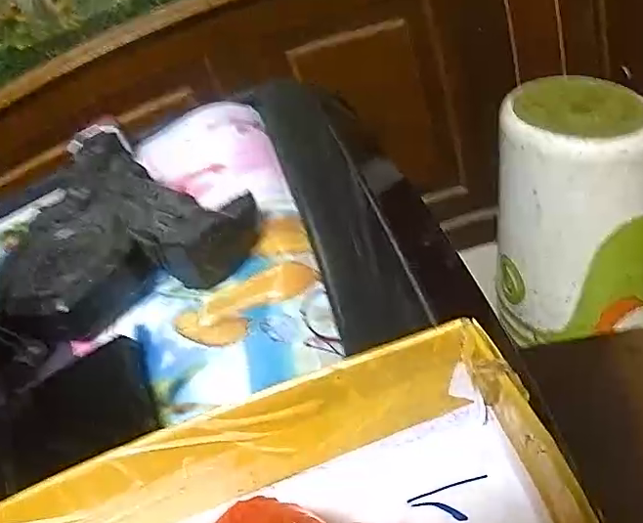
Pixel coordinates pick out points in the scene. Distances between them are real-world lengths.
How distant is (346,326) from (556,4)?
1.030 metres

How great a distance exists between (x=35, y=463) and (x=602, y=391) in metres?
0.478

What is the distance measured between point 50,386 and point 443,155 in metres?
1.141

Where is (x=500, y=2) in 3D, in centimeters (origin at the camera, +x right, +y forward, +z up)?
(34.6, 106.9, 52.7)

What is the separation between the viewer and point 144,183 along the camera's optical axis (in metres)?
0.344

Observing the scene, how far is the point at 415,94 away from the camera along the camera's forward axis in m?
1.200

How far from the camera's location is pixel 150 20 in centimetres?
101.9

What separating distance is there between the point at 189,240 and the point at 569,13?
1023mm

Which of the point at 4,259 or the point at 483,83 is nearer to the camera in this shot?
the point at 4,259

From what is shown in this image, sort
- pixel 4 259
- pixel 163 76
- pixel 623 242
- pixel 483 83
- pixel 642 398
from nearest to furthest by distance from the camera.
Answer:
pixel 4 259 < pixel 642 398 < pixel 623 242 < pixel 163 76 < pixel 483 83

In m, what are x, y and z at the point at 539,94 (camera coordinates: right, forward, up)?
(0.369, 0.963, 0.305)

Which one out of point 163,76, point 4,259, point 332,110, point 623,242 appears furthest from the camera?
point 163,76

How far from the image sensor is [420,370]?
164 mm

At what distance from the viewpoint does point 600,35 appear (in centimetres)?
100.4

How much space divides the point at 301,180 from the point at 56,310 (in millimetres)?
156

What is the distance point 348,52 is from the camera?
1.124 metres

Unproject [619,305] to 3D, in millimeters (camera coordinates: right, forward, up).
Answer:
(528, 980, -48)

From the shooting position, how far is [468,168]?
132.1 centimetres

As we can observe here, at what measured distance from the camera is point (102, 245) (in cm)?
30.2

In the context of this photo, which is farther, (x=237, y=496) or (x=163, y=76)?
(x=163, y=76)

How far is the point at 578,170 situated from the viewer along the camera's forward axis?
33.25 inches

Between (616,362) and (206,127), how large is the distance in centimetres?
42.3

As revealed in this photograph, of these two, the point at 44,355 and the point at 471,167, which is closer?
the point at 44,355
